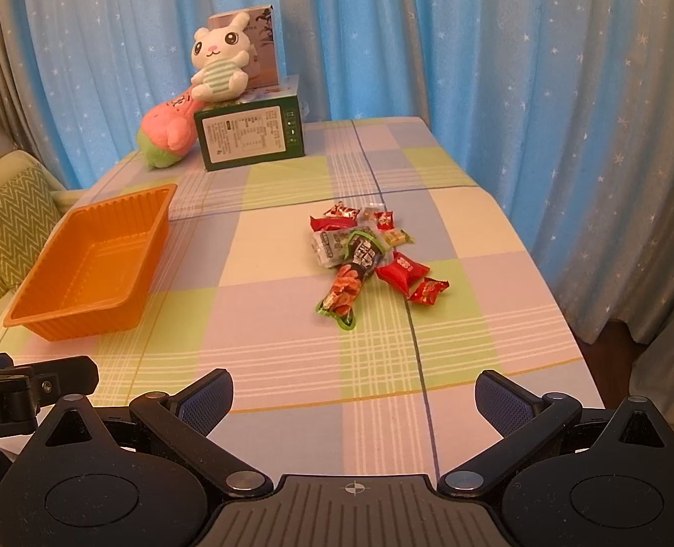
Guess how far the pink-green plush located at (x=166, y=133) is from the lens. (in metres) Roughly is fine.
The camera is 0.69 metres from the pink-green plush located at (x=166, y=133).
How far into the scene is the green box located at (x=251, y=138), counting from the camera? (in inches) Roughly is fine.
Close to 26 inches.
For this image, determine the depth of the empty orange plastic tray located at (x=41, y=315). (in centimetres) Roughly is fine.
It's about 33 centimetres away.
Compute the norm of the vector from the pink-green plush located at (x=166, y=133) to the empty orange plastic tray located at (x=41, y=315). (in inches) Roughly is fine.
Looks like 19 inches.
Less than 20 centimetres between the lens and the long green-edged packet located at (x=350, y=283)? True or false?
false
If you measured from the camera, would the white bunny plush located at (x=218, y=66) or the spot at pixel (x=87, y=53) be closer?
It's the white bunny plush located at (x=218, y=66).
